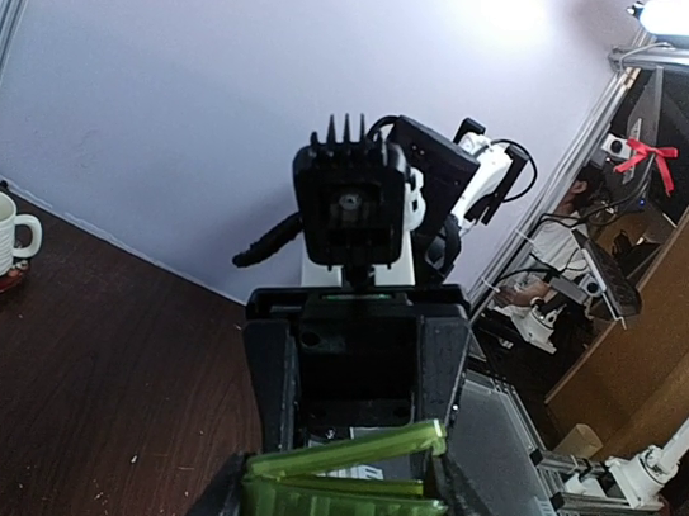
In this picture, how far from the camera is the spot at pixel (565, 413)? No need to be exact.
266 cm

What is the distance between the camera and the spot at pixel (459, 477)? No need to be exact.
8 cm

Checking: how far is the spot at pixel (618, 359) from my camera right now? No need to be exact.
247 cm

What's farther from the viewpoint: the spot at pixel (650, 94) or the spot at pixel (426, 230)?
The spot at pixel (650, 94)

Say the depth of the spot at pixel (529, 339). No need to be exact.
130 cm

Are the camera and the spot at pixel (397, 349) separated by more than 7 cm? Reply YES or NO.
YES

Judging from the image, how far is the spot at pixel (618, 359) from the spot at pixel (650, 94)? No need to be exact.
256 cm

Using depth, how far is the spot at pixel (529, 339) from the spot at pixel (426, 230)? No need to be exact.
122 cm

